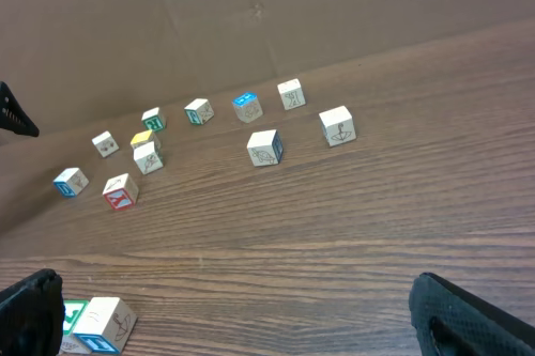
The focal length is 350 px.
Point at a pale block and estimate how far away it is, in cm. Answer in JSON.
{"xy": [104, 327], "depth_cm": 25.7}
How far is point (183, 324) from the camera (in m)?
0.270
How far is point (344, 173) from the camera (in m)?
0.345
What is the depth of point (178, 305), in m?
0.287
